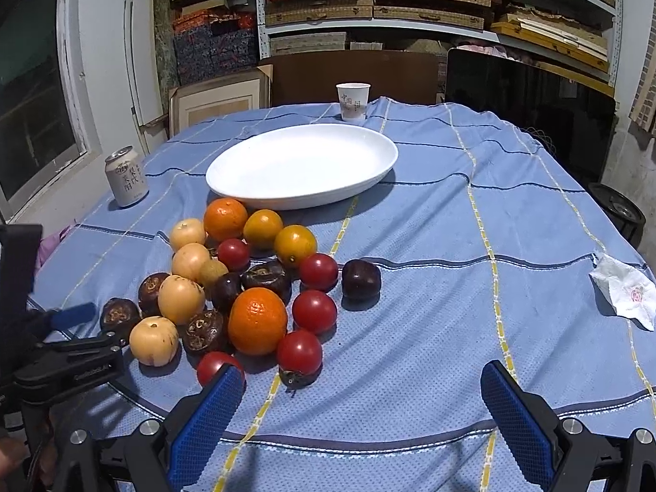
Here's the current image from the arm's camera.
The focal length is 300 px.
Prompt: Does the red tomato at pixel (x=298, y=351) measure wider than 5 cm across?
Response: nope

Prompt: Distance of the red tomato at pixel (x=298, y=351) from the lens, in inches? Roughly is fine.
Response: 7 in

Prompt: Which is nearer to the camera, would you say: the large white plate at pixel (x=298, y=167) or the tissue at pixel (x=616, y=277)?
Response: the tissue

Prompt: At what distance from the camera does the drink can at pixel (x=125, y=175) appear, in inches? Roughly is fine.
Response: 13 in

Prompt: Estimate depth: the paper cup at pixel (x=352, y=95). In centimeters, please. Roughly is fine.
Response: 53 cm

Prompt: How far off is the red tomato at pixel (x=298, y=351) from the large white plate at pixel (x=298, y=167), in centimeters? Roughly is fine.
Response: 31 cm

